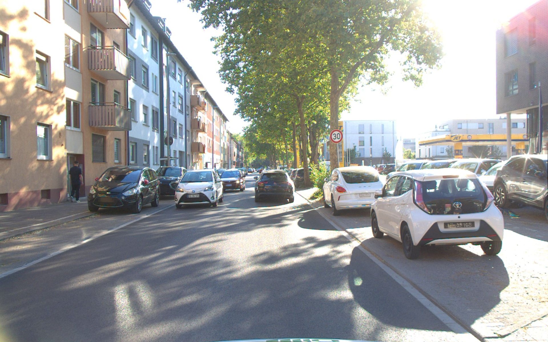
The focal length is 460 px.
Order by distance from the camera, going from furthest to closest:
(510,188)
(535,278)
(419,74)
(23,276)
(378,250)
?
(419,74)
(510,188)
(378,250)
(23,276)
(535,278)

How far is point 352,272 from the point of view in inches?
287

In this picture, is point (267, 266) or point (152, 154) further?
point (152, 154)

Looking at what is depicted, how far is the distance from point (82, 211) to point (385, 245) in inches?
506

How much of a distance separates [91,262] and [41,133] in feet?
43.7

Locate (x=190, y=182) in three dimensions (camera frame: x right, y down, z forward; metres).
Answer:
(-3.76, 0.58, 19.61)

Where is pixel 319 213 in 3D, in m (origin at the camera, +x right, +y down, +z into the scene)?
(1.47, 1.55, 16.59)

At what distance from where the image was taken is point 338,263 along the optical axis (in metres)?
7.85

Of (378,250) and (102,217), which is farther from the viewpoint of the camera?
(102,217)

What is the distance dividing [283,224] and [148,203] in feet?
28.5

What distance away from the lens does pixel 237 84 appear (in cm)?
3194

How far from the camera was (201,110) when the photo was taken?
199 ft

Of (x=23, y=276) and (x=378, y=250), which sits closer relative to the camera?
(x=23, y=276)

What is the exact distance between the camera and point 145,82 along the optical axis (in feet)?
117

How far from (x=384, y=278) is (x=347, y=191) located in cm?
746

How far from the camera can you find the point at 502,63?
130ft

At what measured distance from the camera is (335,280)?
6.73 m

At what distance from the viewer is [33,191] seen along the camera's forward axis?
58.9ft

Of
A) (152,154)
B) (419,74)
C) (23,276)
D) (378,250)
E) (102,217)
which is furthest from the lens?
(152,154)

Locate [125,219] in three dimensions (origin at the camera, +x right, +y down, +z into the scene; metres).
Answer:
(-5.16, 1.67, 15.57)

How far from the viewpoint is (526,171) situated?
1270 cm

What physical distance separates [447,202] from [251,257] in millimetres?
3576

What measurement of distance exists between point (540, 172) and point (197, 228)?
30.0ft
